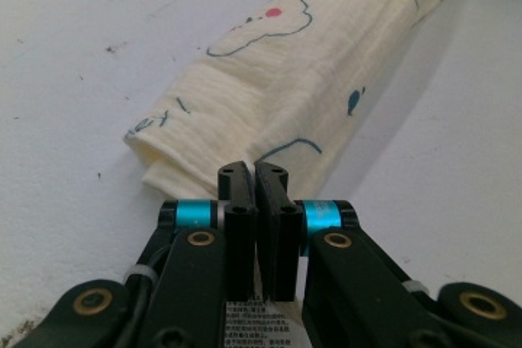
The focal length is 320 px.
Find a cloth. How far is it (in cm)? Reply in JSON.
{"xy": [260, 103], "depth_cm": 12.7}
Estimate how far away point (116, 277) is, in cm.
11.5
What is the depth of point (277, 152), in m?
0.114
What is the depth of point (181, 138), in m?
0.108
